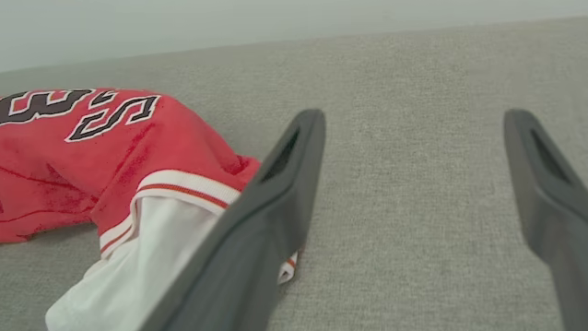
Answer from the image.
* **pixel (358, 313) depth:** 24.4 cm
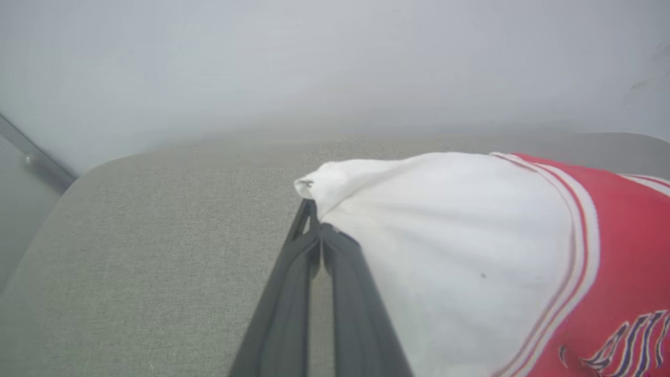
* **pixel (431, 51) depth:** 45.0 cm
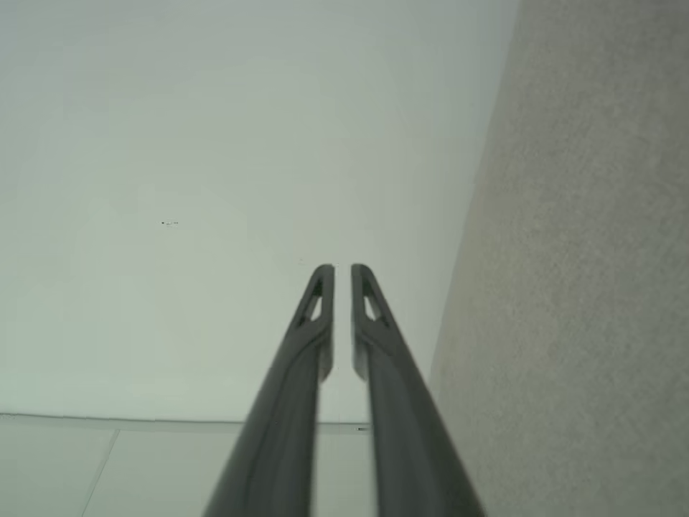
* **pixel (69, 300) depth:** 74.5 cm
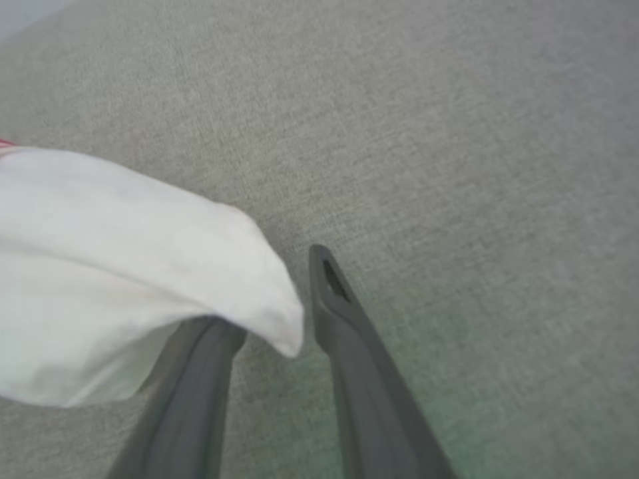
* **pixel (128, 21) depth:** 18.5 cm
